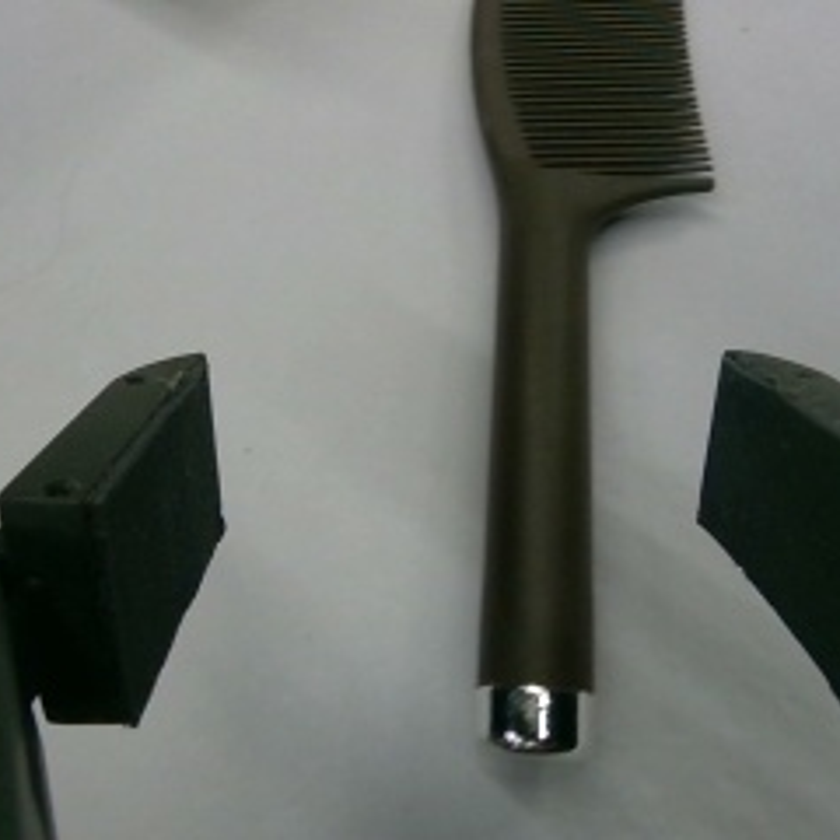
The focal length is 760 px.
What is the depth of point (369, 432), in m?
0.16
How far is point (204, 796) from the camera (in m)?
0.13
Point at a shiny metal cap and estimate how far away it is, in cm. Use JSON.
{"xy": [530, 715], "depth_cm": 12.0}
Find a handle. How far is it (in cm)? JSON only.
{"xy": [537, 586], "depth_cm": 12.6}
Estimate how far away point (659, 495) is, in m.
0.14
